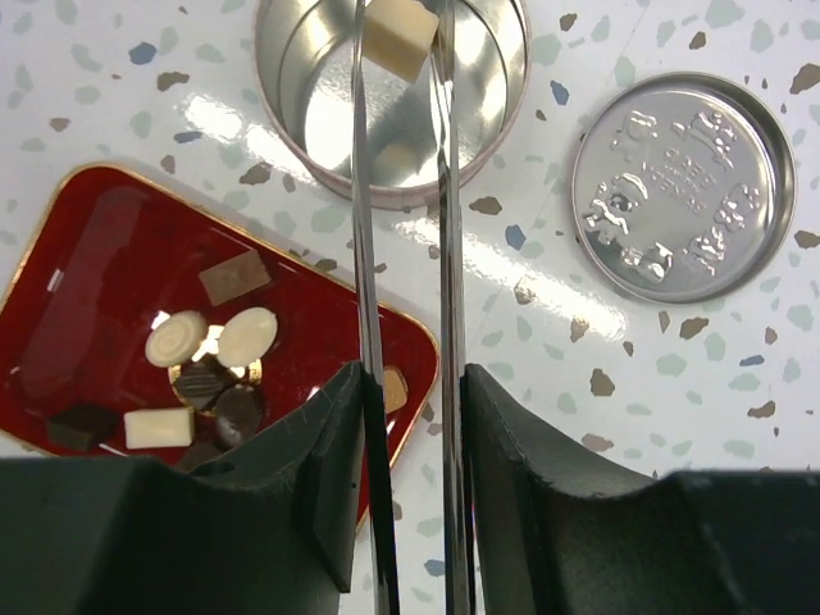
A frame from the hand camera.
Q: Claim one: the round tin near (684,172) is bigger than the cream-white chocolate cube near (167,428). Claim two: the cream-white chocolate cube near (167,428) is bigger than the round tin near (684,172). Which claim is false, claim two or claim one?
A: Claim two.
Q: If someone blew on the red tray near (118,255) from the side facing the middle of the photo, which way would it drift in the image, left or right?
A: Left.
